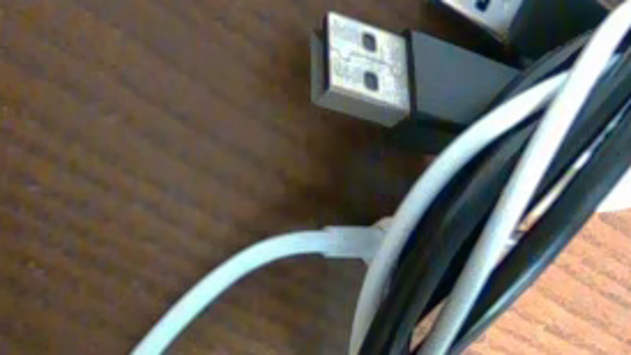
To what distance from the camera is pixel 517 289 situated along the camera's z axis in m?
0.099

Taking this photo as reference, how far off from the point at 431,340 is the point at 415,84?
3.4 cm

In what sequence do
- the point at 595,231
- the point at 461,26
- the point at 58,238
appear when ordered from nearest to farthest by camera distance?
1. the point at 58,238
2. the point at 461,26
3. the point at 595,231

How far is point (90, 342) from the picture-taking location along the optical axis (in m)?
0.093

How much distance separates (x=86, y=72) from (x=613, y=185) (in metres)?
0.068

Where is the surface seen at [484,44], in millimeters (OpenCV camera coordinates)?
(25, -20, 121)

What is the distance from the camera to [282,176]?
0.105m

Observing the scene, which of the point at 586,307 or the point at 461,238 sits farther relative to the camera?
the point at 586,307

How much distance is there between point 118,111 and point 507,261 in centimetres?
5.3

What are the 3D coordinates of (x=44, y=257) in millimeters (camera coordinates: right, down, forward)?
(-34, 10, 89)

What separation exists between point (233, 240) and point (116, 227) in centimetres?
1.7

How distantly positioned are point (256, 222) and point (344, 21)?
0.029m

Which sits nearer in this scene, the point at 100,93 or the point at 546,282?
the point at 100,93

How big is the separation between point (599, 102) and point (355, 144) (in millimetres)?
32

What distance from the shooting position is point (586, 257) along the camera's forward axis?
140mm

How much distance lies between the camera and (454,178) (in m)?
0.102

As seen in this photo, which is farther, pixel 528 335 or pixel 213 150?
pixel 528 335

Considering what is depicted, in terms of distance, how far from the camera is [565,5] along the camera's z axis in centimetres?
12.1

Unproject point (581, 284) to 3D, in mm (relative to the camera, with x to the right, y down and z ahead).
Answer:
(47, 19, 140)

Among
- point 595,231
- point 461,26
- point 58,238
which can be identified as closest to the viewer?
point 58,238

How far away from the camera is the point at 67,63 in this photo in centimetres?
8.8

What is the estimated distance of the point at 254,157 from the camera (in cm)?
10.2

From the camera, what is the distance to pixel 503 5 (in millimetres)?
118
